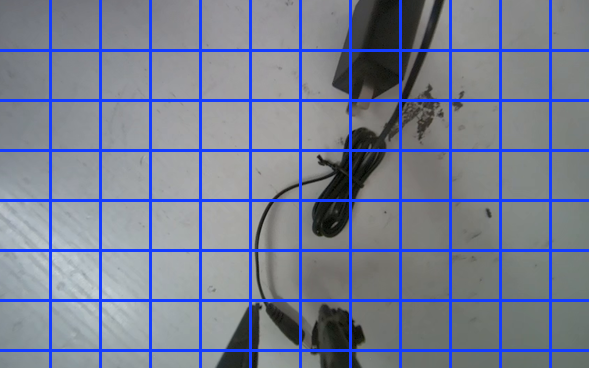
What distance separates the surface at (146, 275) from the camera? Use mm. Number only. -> 115
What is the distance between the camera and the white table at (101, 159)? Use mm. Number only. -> 109
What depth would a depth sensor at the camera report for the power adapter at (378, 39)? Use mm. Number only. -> 111
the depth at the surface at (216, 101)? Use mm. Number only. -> 123
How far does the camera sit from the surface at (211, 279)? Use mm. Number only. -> 123
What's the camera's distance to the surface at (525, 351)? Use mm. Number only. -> 181
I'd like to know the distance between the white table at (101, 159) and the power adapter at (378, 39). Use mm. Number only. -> 142
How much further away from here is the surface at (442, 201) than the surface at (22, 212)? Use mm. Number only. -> 60
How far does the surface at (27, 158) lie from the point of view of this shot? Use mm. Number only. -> 102
